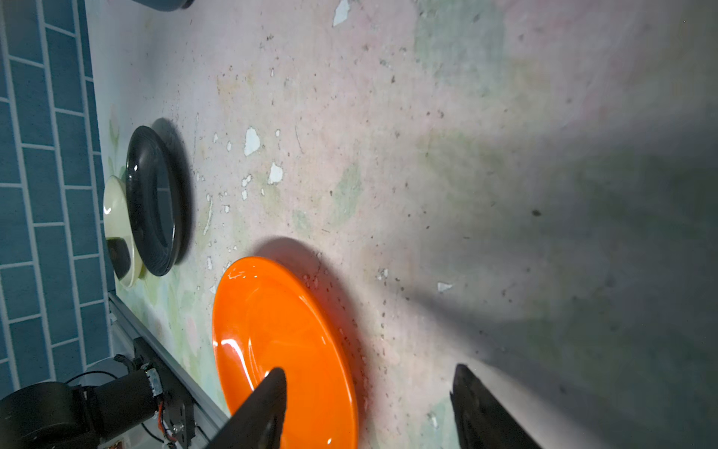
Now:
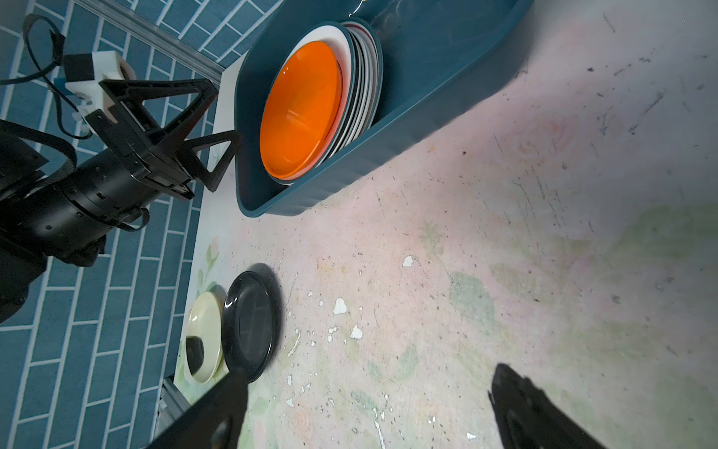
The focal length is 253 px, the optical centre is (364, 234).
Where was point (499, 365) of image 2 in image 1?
[507, 148]
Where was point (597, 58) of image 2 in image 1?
out of view
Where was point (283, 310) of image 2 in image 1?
[190, 175]
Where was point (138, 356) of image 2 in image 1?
[64, 268]
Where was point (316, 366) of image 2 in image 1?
[234, 237]
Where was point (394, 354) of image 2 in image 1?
[326, 188]
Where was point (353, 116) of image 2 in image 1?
out of view
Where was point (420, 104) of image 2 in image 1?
out of view
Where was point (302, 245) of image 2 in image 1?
[197, 66]
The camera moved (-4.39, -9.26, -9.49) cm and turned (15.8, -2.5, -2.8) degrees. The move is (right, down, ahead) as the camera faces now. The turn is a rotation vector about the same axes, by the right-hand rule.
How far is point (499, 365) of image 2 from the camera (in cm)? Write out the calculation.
In image 1: (507, 148)
Lens distortion: small, but non-square pixels can throw off triangulation
Depth by eye ≈ 19.0 cm
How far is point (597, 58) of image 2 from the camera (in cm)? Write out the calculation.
In image 1: out of view, so can't triangulate
Depth by eye ≈ 17.9 cm
